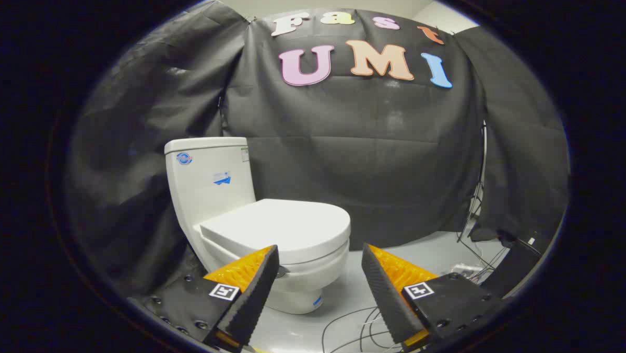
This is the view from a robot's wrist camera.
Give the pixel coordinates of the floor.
x=429, y=254
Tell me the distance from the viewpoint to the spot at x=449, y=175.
66.1 centimetres
